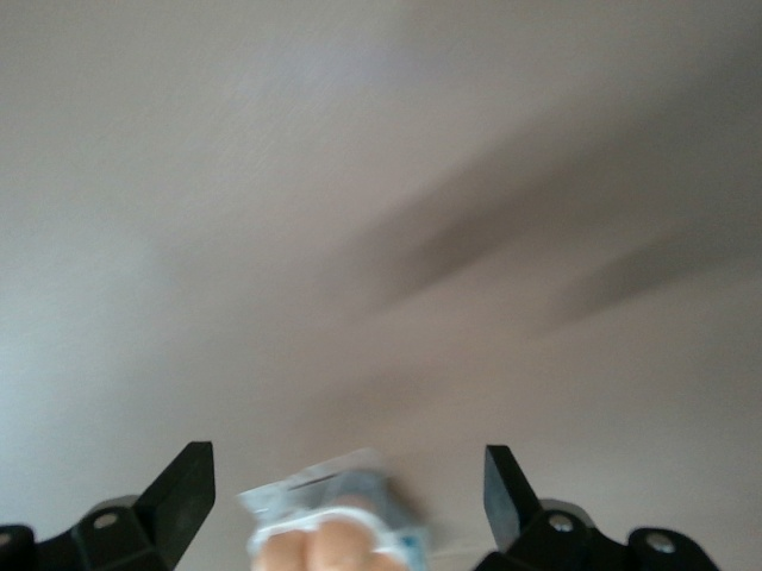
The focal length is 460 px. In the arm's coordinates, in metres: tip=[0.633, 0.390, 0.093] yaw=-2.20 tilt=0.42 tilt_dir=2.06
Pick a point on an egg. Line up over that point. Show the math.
Egg: at (342, 544)
Spot straight below the gripper: (395, 315)
Offset right in the image: about -0.029 m
Offset up in the image: about -0.155 m
Image right, in the arm's axes = (cos(yaw), sin(yaw)) = (cos(-2.20), sin(-2.20)) = (-0.589, -0.808)
Image up, in the arm's axes = (-sin(yaw), cos(yaw)) = (0.808, -0.589)
Move = offset right * image right + offset up * image up = -0.029 * (-0.589, -0.808) + (-0.155) * (0.808, -0.589) = (-0.108, 0.115) m
New position = tip + move = (0.633, 0.390) + (-0.108, 0.115) = (0.525, 0.505) m
Length of the move = sqrt((-0.108)^2 + 0.115^2) = 0.158 m
Lined up before moving (within 0.02 m)? 0.158 >= 0.02, so no
